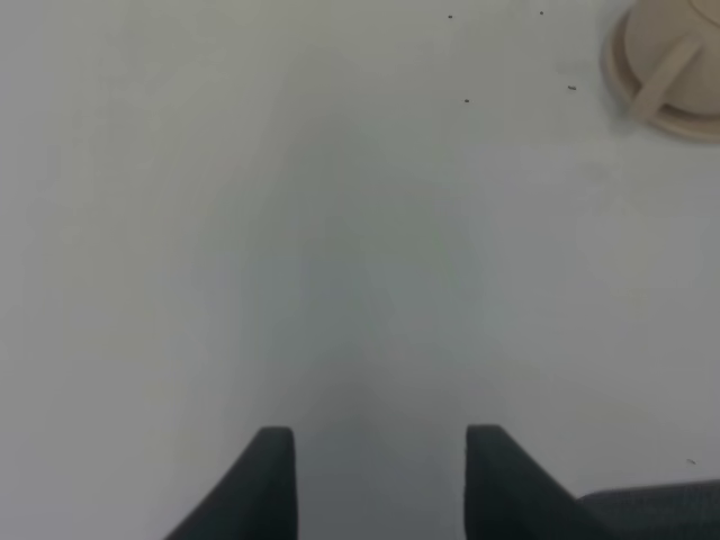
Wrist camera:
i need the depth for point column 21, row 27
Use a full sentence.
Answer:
In camera coordinates, point column 21, row 27 has a depth of 44.8 centimeters.
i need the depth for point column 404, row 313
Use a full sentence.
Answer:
In camera coordinates, point column 404, row 313 has a depth of 35.9 centimeters.
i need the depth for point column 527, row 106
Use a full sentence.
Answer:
In camera coordinates, point column 527, row 106 has a depth of 40.4 centimeters.
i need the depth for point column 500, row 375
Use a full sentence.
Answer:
In camera coordinates, point column 500, row 375 has a depth of 34.3 centimeters.
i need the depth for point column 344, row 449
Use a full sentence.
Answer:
In camera coordinates, point column 344, row 449 has a depth of 33.4 centimeters.
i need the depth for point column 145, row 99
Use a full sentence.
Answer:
In camera coordinates, point column 145, row 99 has a depth of 42.1 centimeters.
